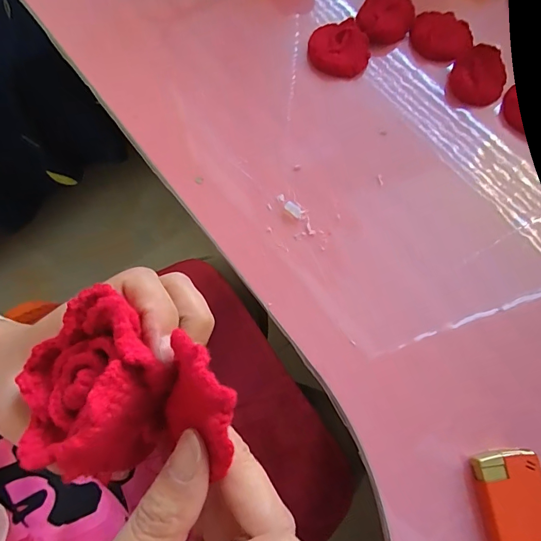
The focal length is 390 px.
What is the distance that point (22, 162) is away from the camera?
0.85 meters

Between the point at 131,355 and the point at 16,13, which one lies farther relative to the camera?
the point at 16,13

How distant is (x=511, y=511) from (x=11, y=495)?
34.7 centimetres

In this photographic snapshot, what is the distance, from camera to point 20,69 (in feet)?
2.48

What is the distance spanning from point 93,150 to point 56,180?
11.2cm

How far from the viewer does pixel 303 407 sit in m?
0.51

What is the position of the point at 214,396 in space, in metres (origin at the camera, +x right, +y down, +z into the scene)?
(-0.018, 0.041, 0.125)

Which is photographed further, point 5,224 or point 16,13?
point 5,224

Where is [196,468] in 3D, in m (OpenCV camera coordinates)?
(-0.024, 0.065, 0.128)

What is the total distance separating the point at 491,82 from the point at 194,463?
1.159 ft

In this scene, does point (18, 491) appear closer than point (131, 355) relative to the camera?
No

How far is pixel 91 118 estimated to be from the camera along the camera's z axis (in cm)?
88.4

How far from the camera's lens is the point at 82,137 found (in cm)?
90.1

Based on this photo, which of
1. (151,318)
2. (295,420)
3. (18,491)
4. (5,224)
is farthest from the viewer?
(5,224)

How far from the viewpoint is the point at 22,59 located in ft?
2.46

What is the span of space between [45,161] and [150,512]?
95.7 cm

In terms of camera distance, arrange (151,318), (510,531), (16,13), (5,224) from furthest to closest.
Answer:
(5,224)
(16,13)
(510,531)
(151,318)

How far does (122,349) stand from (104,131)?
915 mm

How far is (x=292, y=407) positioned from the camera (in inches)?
20.01

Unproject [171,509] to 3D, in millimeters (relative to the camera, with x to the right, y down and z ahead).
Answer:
(-32, 77, 125)

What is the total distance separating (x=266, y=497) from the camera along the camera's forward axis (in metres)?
0.14

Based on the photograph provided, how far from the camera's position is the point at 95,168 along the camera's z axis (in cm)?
95.3

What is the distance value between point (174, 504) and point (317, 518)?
15.36 inches
